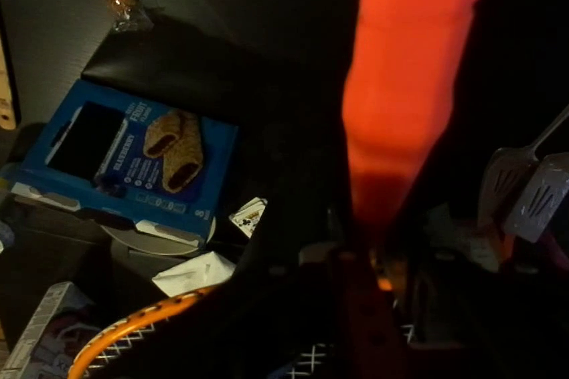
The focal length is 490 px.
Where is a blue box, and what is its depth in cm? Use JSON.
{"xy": [138, 159], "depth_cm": 55.8}
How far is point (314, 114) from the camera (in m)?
0.593
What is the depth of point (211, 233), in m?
0.561
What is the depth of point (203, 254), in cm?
79.0
